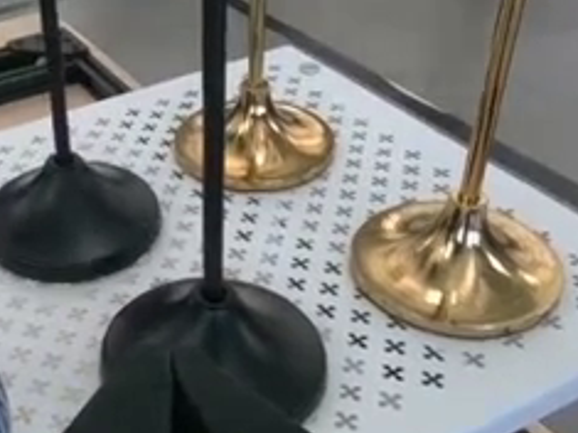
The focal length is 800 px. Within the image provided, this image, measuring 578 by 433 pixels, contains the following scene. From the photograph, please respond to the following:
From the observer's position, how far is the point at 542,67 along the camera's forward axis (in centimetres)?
262.8

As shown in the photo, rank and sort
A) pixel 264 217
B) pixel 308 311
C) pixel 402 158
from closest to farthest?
pixel 308 311 < pixel 264 217 < pixel 402 158

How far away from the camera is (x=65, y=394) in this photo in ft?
0.76

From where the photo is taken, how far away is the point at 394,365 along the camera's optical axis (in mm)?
257

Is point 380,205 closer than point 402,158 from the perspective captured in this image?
Yes

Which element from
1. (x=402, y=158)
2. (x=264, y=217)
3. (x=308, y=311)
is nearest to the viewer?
(x=308, y=311)

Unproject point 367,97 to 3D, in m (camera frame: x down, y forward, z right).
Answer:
(-0.054, 0.388, 0.033)

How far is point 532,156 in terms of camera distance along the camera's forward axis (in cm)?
223.6

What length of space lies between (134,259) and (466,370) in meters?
0.11

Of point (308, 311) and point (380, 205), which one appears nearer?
point (308, 311)

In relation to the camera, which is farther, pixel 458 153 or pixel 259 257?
pixel 458 153

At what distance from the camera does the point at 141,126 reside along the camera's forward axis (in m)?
0.36

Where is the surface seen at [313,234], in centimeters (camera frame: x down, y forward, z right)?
(0.7, 30.5, 0.7)

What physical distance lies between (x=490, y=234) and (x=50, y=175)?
0.15 m

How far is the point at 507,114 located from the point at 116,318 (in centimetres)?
226.2

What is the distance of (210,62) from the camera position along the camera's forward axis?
190 millimetres

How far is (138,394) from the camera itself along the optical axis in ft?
0.28

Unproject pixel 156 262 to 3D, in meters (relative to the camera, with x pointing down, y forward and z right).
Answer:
(0.016, 0.287, -0.048)

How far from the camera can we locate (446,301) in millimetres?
269

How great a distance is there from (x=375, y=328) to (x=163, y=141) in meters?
0.14

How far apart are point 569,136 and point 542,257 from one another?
2141 millimetres

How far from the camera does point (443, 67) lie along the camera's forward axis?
8.515 feet

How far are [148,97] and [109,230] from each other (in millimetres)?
118
